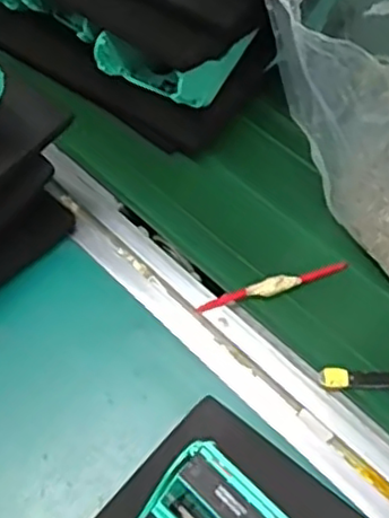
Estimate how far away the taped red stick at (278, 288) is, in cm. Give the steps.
Opposite edges: (196, 308), (347, 264)
Physical size ≈ 10.6 cm
Apparent size = sqrt((347 - 196)^2 + (308 - 264)^2) = 157 px
Focal length ≈ 710 px
Depth = focal length * physical size / apparent size = 710 * 10.6 / 157 = 47.9 cm
